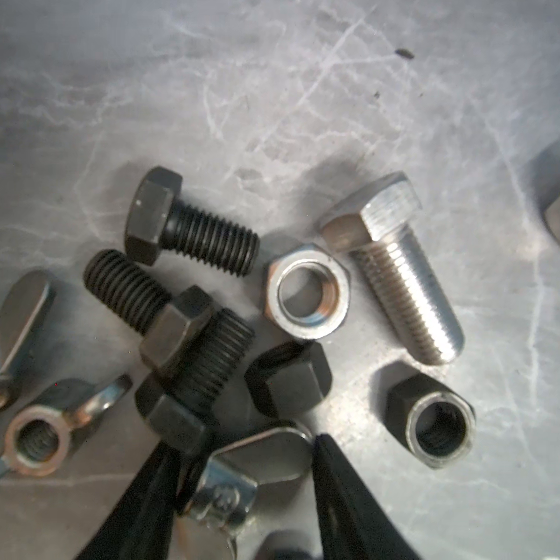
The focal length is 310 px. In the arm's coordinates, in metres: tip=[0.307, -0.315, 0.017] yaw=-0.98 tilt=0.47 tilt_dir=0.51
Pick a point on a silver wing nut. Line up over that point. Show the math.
Silver wing nut: pixel (248, 465)
Where the gripper would land: (245, 455)
Error right in the image ~ 0.001 m
Error up in the image ~ 0.003 m
Image right, in the arm's axes = (cos(yaw), sin(yaw)) = (cos(-0.98), sin(-0.98)) = (0.557, -0.830)
Image up, in the arm's axes = (-sin(yaw), cos(yaw)) = (0.830, 0.557)
Move = error right * image right + error up * image up = 0.001 * (0.557, -0.830) + 0.003 * (0.830, 0.557) = (0.003, 0.001) m
New position = tip + move = (0.307, -0.315) + (0.003, 0.001) = (0.310, -0.314) m
Distance to move = sqrt(0.003**2 + 0.001**2) = 0.003 m
Lined up to begin with (within 0.02 m)? 0.003 < 0.02, so yes
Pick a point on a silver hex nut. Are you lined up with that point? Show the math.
Silver hex nut: pixel (306, 290)
Where the gripper would land: (245, 455)
Error right in the image ~ 0.020 m
Error up in the image ~ 0.046 m
Image right, in the arm's axes = (cos(yaw), sin(yaw)) = (cos(-0.98), sin(-0.98)) = (0.557, -0.830)
Image up, in the arm's axes = (-sin(yaw), cos(yaw)) = (0.830, 0.557)
Move = error right * image right + error up * image up = 0.020 * (0.557, -0.830) + 0.046 * (0.830, 0.557) = (0.049, 0.009) m
New position = tip + move = (0.307, -0.315) + (0.049, 0.009) = (0.356, -0.306) m
Distance to move = sqrt(0.049**2 + 0.009**2) = 0.050 m
Lined up (within 0.02 m)? 0.050 >= 0.02, so no
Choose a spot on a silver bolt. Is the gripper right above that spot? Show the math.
Silver bolt: pixel (398, 271)
Where the gripper would land: (245, 455)
Error right in the image ~ 0.041 m
Error up in the image ~ 0.051 m
Image right, in the arm's axes = (cos(yaw), sin(yaw)) = (cos(-0.98), sin(-0.98)) = (0.557, -0.830)
Image up, in the arm's axes = (-sin(yaw), cos(yaw)) = (0.830, 0.557)
Move = error right * image right + error up * image up = 0.041 * (0.557, -0.830) + 0.051 * (0.830, 0.557) = (0.065, -0.006) m
New position = tip + move = (0.307, -0.315) + (0.065, -0.006) = (0.372, -0.321) m
Distance to move = sqrt(0.065**2 + (-0.006)**2) = 0.065 m
Lined up (within 0.02 m)? 0.065 >= 0.02, so no
